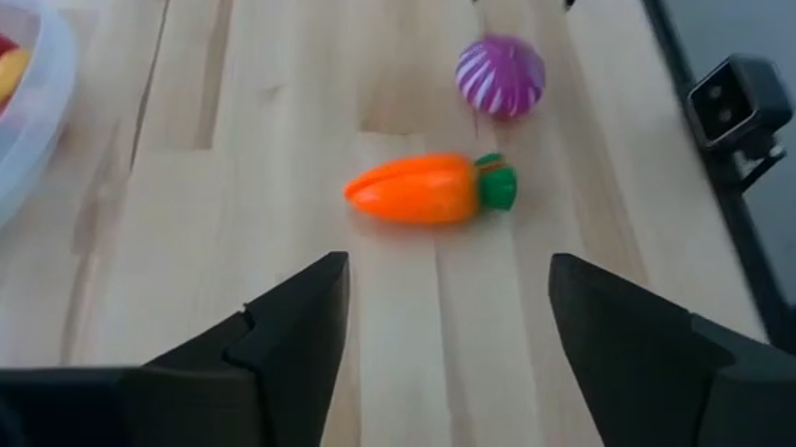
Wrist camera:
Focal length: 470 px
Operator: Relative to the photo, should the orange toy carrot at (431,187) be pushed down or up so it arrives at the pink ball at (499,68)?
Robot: up
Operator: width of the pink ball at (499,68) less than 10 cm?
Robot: yes
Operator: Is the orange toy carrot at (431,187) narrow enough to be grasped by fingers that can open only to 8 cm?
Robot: yes
